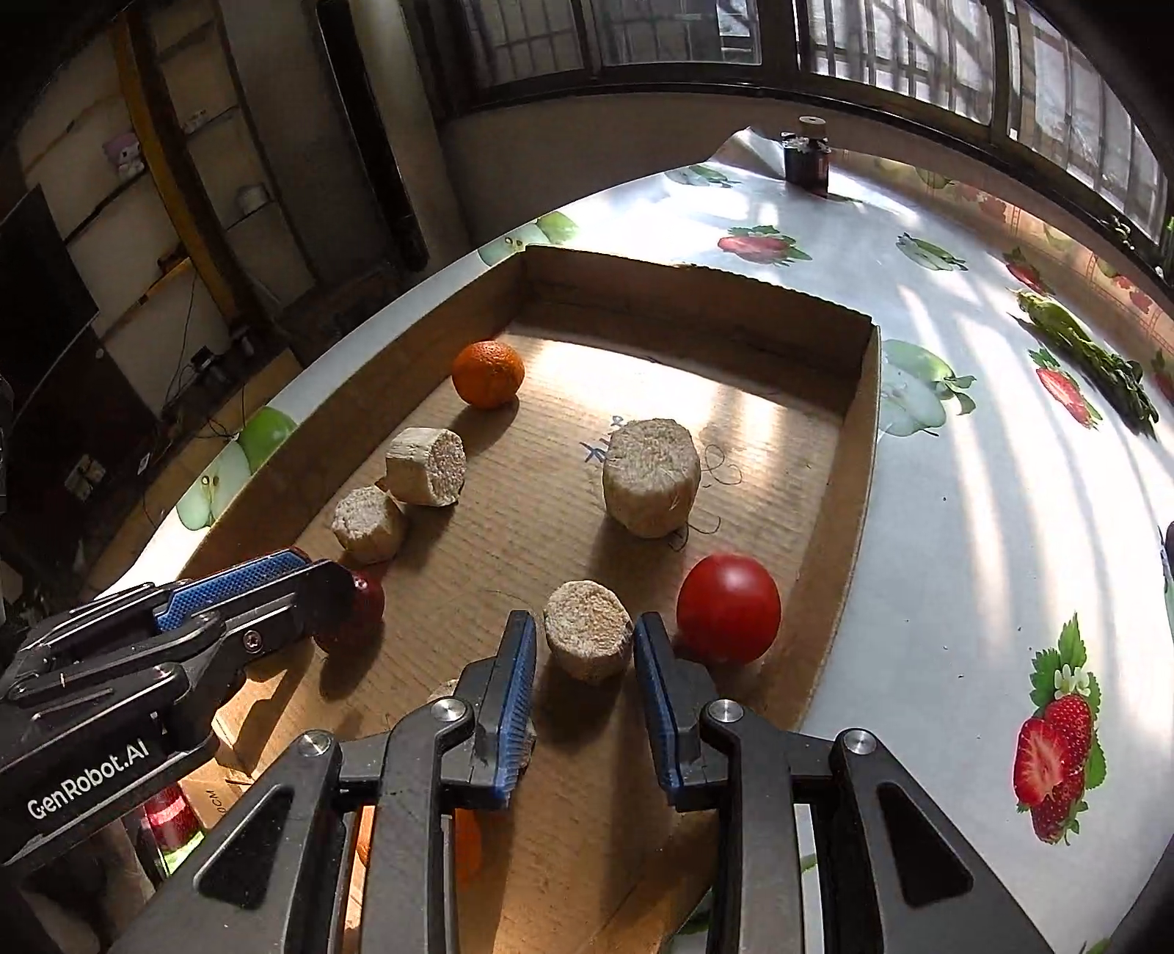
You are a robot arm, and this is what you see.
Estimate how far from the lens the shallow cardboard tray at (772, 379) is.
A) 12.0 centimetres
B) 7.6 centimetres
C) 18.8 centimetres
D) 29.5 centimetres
C)
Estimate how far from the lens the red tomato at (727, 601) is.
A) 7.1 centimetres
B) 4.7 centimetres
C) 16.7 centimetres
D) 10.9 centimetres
D)
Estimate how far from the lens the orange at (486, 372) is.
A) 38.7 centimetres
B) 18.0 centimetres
B)
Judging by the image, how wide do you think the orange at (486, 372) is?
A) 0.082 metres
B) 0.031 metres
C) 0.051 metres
B)
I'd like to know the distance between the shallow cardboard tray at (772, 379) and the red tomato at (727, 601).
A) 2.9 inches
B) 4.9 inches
B)
